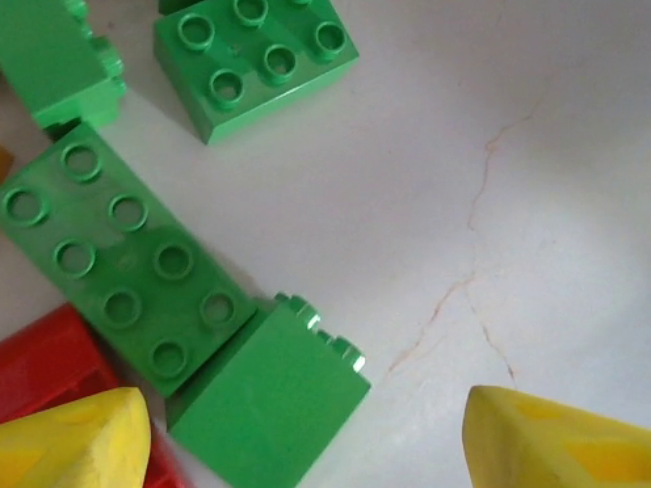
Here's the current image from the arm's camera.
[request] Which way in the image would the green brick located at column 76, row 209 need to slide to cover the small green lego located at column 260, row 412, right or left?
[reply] right
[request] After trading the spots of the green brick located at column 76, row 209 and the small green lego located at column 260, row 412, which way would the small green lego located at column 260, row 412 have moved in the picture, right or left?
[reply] left
